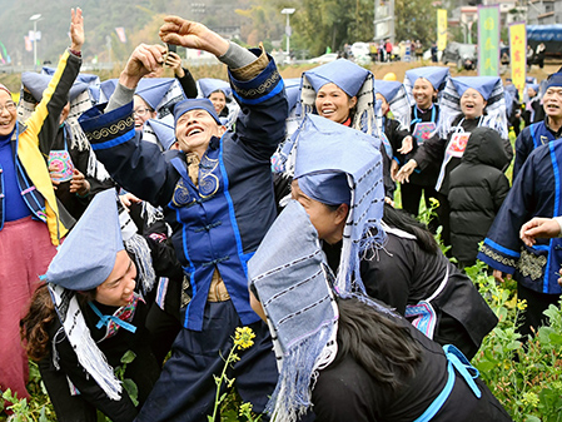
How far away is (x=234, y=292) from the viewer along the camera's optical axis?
289cm

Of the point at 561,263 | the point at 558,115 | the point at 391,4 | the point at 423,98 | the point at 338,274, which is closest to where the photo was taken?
the point at 338,274

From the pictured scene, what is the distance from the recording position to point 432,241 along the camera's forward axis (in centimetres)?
272

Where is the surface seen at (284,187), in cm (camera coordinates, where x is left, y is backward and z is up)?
(-2, -329, 12)

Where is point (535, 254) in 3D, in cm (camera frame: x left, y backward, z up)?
(-150, -399, -26)

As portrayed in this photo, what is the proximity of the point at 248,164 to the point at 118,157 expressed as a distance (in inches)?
23.3

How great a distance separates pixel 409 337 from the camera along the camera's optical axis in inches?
79.1

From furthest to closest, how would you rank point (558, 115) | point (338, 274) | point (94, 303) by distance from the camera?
point (558, 115), point (94, 303), point (338, 274)

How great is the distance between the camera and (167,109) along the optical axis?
5.70 metres

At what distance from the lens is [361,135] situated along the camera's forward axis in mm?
2401

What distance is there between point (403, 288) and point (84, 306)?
4.38ft

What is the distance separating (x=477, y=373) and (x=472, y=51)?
1333 inches

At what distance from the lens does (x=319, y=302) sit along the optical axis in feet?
6.01

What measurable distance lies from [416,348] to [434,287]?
2.59 ft

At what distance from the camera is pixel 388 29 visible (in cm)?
5418

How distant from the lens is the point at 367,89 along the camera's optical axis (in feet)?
13.0

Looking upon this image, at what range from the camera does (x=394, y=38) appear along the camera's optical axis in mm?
56287

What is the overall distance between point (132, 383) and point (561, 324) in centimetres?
208

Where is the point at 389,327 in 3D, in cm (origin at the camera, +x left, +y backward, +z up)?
(-32, -197, -34)

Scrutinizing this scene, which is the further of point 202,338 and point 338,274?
point 202,338

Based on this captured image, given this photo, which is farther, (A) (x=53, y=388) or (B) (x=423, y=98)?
(B) (x=423, y=98)

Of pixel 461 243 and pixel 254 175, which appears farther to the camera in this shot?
pixel 461 243

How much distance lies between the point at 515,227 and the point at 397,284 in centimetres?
177
